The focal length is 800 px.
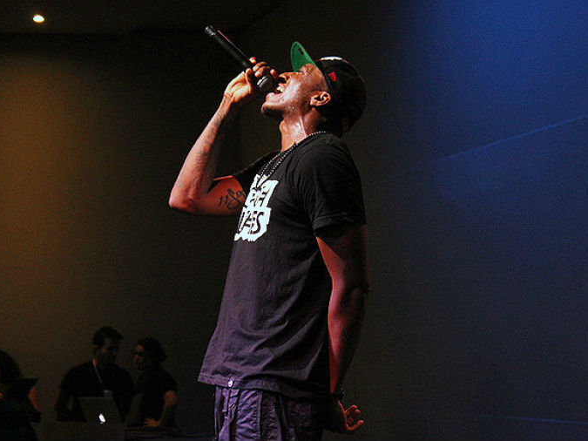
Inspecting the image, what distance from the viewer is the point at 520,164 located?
11.8 ft

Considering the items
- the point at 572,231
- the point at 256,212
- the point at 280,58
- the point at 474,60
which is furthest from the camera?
the point at 280,58

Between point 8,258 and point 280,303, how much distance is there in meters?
4.67

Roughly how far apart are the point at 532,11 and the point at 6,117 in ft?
13.1

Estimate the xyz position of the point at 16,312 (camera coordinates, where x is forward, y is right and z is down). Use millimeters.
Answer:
(5732, -2003, 665)

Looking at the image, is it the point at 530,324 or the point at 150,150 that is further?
the point at 150,150

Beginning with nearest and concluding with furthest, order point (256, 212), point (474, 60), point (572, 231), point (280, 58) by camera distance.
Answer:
point (256, 212) → point (572, 231) → point (474, 60) → point (280, 58)

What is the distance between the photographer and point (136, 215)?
607cm

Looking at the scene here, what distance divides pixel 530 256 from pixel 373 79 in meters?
1.63

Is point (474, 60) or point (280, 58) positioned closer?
point (474, 60)

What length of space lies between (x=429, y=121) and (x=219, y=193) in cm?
246

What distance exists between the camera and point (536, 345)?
11.4ft

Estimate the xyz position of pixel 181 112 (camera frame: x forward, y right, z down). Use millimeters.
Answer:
(6275, -886, -849)

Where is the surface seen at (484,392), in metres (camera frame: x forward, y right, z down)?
(3.75, 0.89, 0.81)

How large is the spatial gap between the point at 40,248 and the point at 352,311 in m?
4.75

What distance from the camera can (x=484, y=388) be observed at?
375cm

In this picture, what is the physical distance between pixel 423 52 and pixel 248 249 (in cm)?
293

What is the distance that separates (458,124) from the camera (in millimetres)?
3995

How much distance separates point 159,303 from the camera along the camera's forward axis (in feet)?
19.8

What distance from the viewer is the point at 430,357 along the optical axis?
411 cm

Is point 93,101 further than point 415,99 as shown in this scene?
Yes

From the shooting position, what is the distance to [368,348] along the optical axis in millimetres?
4598

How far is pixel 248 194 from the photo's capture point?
69.7 inches
